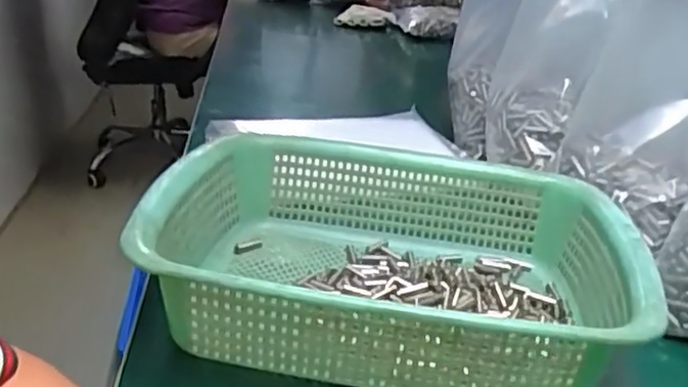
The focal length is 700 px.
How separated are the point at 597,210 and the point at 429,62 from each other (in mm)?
1007

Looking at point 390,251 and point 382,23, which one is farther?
point 382,23

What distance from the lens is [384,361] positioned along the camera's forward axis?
1.221 feet

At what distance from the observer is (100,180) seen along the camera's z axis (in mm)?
2527

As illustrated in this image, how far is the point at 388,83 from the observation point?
61.18 inches

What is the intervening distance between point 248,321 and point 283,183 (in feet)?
0.63

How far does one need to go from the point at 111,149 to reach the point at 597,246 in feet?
8.13

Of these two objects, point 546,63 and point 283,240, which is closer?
point 283,240

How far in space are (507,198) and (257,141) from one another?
0.20 m

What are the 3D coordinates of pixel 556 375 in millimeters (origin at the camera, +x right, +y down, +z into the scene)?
(112, 96, 361)

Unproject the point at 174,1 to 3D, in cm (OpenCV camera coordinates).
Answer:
(-57.2, -64.9, 238.7)

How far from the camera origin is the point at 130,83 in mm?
2454

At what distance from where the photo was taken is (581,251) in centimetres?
48.9

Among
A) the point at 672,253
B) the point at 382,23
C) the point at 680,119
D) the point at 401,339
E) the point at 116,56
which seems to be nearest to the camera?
the point at 401,339

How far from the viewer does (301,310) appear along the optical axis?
0.36 metres

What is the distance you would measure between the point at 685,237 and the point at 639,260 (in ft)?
0.29

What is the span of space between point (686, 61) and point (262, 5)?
1.32 meters

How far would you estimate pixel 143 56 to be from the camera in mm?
2444

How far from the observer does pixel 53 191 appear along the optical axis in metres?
2.59

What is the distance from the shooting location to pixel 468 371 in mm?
366

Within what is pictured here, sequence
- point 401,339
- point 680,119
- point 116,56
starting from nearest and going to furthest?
point 401,339 → point 680,119 → point 116,56

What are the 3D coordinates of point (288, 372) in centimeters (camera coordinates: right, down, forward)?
(-3.0, 9.7, 38.4)

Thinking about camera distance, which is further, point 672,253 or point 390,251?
point 390,251
